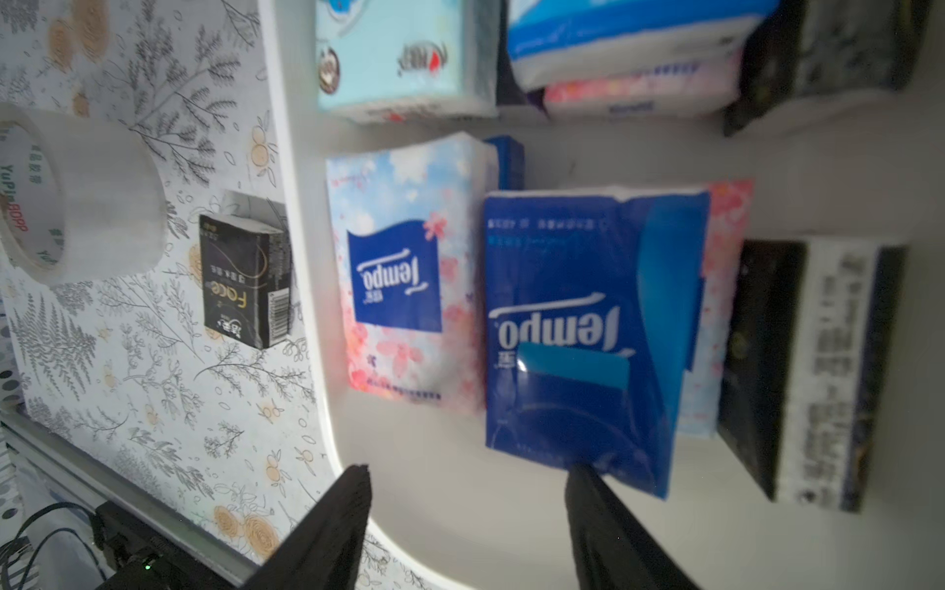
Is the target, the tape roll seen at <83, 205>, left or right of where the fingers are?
left
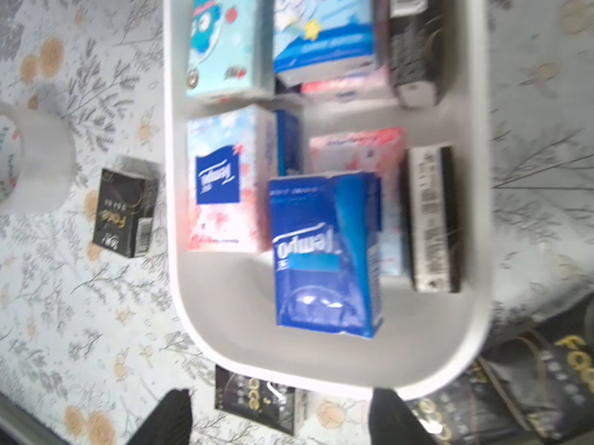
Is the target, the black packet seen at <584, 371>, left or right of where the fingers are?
right
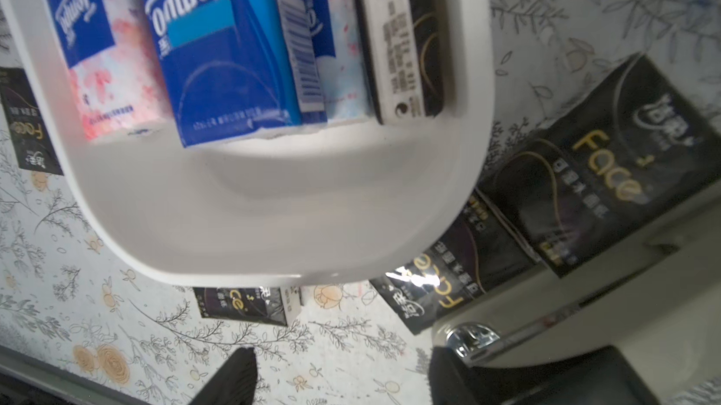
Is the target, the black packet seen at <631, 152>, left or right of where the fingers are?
right
